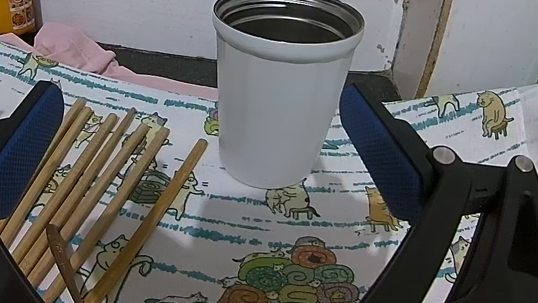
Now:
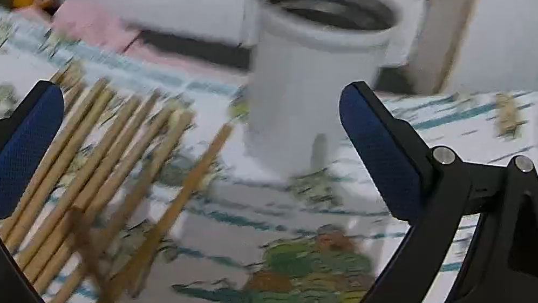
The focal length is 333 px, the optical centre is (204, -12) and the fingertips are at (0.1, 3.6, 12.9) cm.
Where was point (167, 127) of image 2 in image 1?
[144, 144]
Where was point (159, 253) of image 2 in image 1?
[134, 268]
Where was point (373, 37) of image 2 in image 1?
[335, 46]
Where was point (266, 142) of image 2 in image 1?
[238, 156]
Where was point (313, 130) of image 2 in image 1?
[286, 143]
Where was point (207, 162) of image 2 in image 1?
[183, 177]
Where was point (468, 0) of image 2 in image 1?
out of view
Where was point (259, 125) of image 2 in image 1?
[229, 140]
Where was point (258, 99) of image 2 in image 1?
[226, 115]
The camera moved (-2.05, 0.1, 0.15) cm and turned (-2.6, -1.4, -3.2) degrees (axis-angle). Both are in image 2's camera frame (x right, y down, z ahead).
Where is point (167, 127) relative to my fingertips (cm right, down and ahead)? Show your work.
Same point in image 1: (144, 144)
Lens distortion: too large to triangulate
Depth by eye ≈ 25.4 cm
Right of the camera ≈ -3.0 cm
Down from the camera ≈ 11.4 cm
From the fingertips = (right, down, depth) - fingertips = (-3.0, 11.4, 25.4) - (0.1, 3.6, 12.9) = (-3.1, 7.8, 12.5) cm
Between the fingers? no
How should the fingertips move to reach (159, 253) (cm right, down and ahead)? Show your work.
Same point in image 1: (134, 268)
Lens distortion: too large to triangulate
Depth by eye ≈ 14.8 cm
Right of the camera ≈ -2.6 cm
Down from the camera ≈ 15.6 cm
From the fingertips = (right, down, depth) - fingertips = (-2.6, 15.6, 14.8) - (0.1, 3.6, 12.9) = (-2.7, 12.0, 1.9) cm
Between the fingers? no
